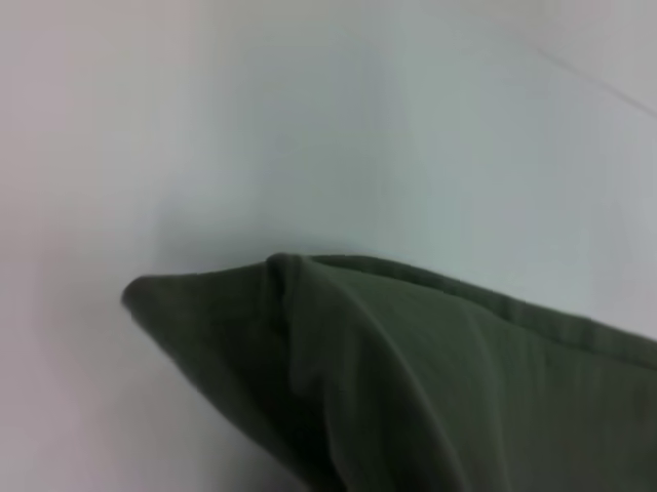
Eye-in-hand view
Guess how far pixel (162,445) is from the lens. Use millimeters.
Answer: 248 millimeters
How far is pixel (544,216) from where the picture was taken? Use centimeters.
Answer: 44.3 centimeters
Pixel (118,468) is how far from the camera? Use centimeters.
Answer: 23.6 centimeters
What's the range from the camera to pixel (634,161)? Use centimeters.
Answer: 53.7 centimeters
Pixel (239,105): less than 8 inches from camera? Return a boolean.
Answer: False
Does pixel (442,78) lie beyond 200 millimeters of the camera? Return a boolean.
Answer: True
